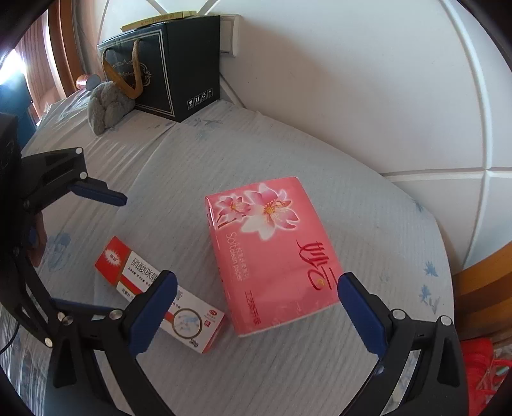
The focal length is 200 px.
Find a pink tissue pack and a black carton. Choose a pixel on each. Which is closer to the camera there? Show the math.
Pink tissue pack: at (271, 253), depth ≈ 13.5 cm
Black carton: at (179, 64), depth ≈ 20.7 cm
Depths: 13.5 < 20.7
Answer: pink tissue pack
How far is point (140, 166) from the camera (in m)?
0.232
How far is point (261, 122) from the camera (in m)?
0.301
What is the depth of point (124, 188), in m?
0.213
